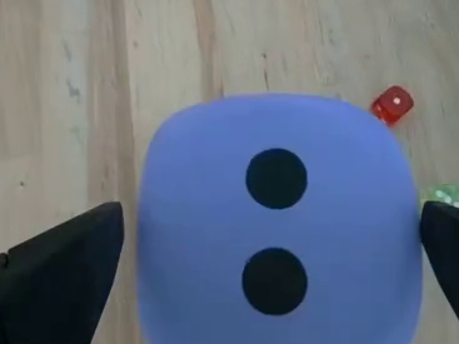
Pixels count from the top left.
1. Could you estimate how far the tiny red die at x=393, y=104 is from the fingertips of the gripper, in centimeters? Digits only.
10.8
